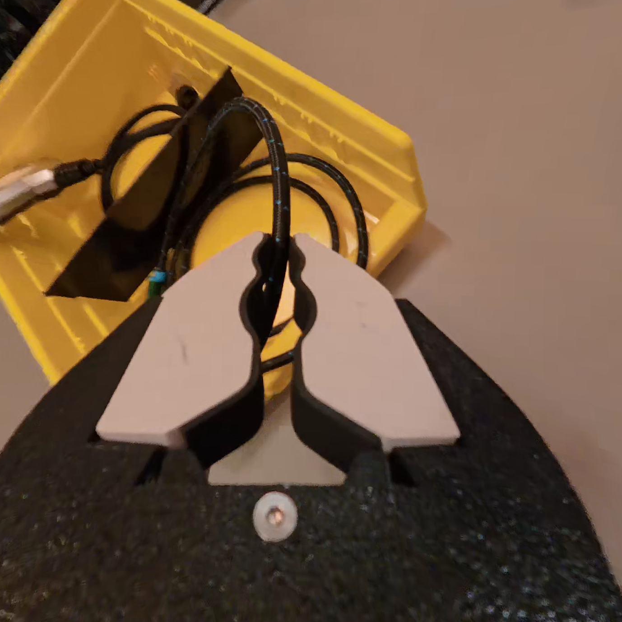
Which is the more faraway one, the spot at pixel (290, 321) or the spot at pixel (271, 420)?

The spot at pixel (271, 420)

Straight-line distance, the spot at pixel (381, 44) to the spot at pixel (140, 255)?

Roughly 25.5 cm

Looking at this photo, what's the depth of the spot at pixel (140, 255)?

Roughly 27.4 cm

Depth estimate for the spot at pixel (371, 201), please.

Roughly 23.6 cm

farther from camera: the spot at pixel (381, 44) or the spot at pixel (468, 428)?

The spot at pixel (381, 44)

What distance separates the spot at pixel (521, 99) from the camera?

Roughly 24.2 cm

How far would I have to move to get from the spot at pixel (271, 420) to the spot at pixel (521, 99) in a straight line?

Roughly 27.7 cm

